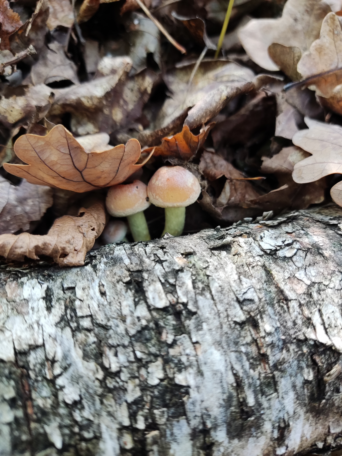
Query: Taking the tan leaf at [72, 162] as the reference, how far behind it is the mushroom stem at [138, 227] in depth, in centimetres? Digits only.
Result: 5.4
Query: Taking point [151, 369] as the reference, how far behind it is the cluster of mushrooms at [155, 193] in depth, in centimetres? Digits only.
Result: 6.1
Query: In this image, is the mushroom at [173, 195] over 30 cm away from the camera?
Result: Nope.
